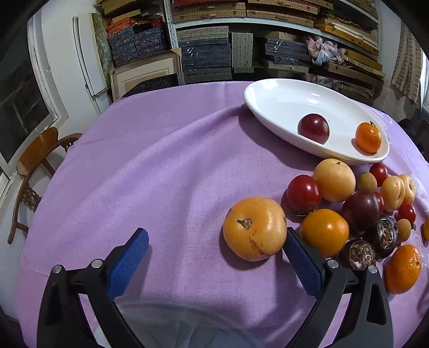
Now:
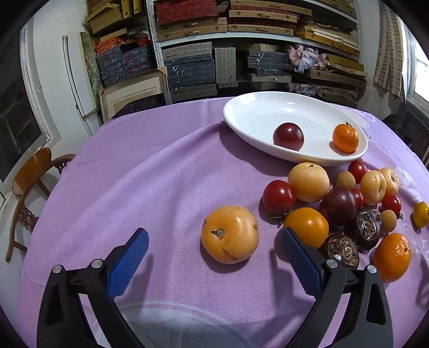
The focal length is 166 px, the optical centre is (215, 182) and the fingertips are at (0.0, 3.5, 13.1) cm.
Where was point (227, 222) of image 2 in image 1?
[255, 211]
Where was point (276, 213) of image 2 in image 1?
[299, 211]
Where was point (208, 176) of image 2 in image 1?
[226, 163]
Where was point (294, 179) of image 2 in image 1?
[321, 176]
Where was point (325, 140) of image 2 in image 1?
[347, 137]
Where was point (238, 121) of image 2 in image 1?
[260, 106]
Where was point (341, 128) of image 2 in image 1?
[365, 127]
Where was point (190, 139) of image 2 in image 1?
[209, 121]
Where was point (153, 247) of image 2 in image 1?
[163, 241]
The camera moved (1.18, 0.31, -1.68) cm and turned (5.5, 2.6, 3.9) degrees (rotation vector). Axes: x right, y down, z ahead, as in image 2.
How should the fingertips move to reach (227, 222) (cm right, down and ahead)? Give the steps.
Same point in image 1: (255, 211)
Lens distortion: too large to triangulate
Depth by eye ≈ 11.6 cm
Right of the camera = (x - centre x) × depth / focal length = (227 - 215) × 11.6 / 166 = 0.8 cm
Down from the camera = (y - centre y) × depth / focal length = (222 - 182) × 11.6 / 166 = 2.8 cm
From the fingertips = (right, down, depth) - fingertips = (0.8, 2.8, 11.6) - (0.0, 3.5, 13.1) = (0.8, -0.7, -1.5) cm
If I closed now, would that point be between the fingertips? maybe
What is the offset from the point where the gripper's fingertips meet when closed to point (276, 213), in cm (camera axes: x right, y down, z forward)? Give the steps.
Same point in image 1: (299, 211)
Lens distortion: too large to triangulate
Depth by eye ≈ 13.8 cm
Right of the camera ≈ 5.4 cm
Down from the camera ≈ 2.8 cm
From the fingertips = (right, down, depth) - fingertips = (5.4, 2.8, 13.8) - (0.0, 3.5, 13.1) = (5.4, -0.7, 0.7) cm
If I closed now, would that point be between the fingertips? no
